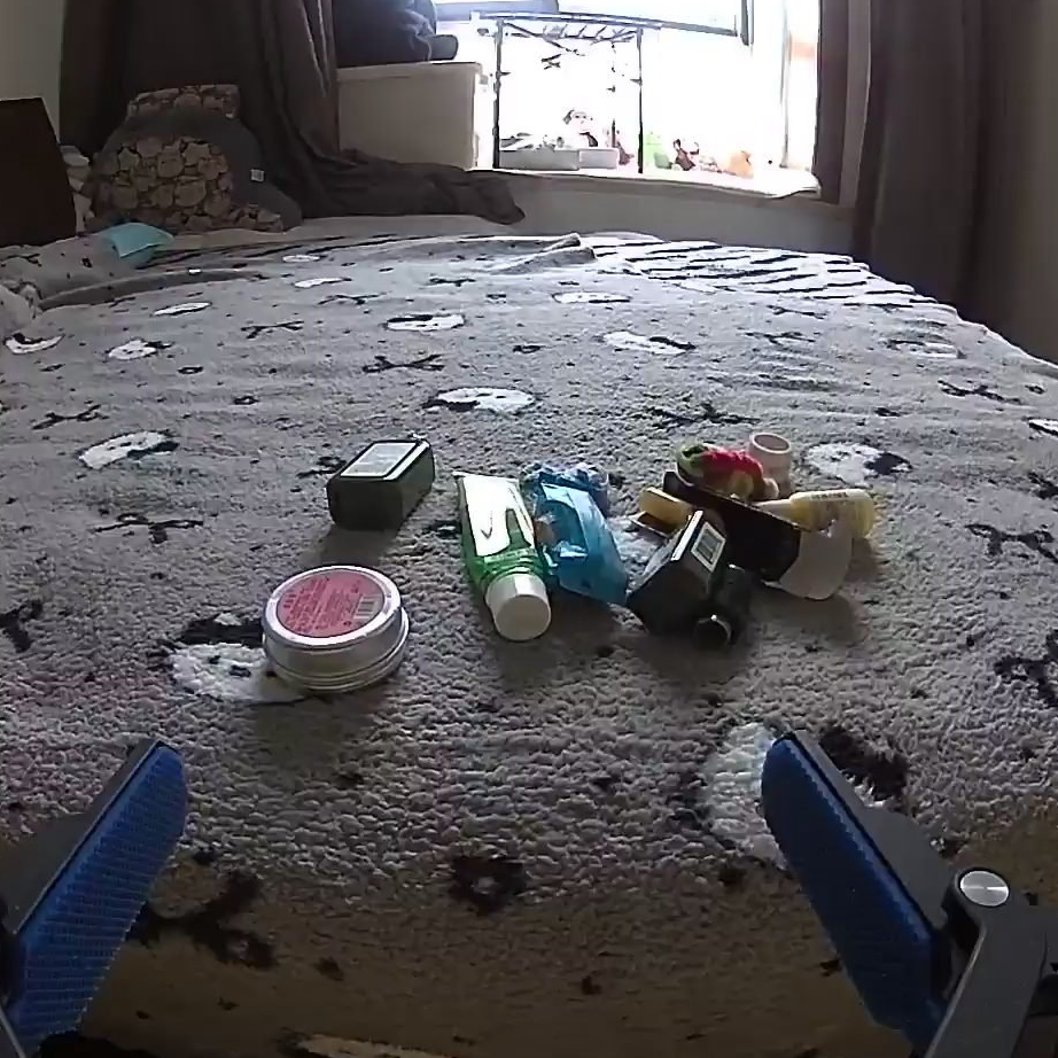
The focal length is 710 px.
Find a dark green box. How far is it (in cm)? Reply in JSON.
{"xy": [379, 481], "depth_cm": 41.7}
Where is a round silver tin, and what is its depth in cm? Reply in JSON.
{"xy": [336, 628], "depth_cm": 30.9}
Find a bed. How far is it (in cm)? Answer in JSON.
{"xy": [594, 355], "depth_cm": 69.6}
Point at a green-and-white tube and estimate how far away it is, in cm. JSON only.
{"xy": [505, 550], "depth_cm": 37.6}
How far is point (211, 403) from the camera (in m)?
0.631
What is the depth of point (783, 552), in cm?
36.7
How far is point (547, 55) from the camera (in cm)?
197.3
